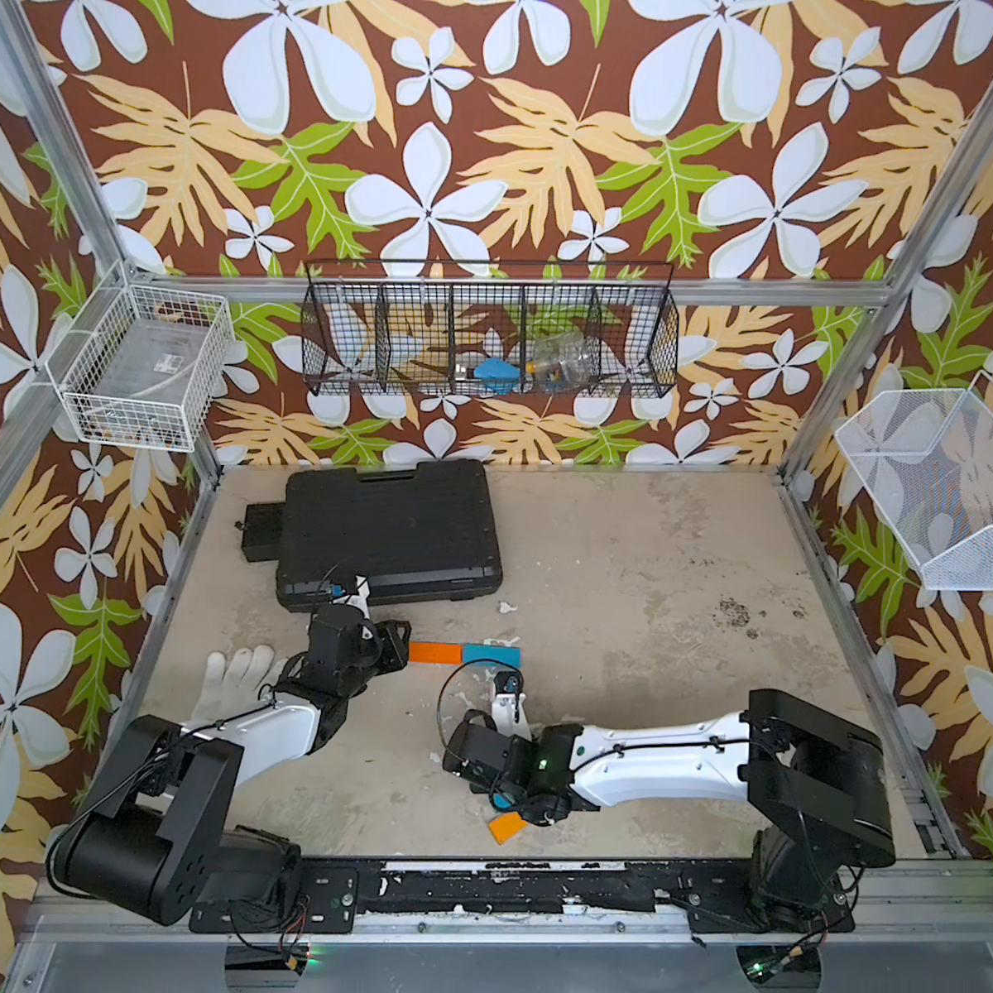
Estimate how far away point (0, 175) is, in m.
0.71
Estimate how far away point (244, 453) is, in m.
1.25
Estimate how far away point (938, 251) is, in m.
0.89
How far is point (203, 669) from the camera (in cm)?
94.3
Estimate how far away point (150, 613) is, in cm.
105.5
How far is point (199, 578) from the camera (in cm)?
108.1
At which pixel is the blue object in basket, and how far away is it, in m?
(500, 376), 0.961 m
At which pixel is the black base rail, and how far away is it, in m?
(320, 898), 0.752 m
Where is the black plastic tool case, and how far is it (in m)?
(429, 531), 1.032 m
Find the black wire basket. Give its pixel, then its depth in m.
(394, 326), 0.985 m
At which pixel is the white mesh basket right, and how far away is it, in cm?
(975, 498), 81.2 cm
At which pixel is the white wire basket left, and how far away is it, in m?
(141, 370), 0.864 m
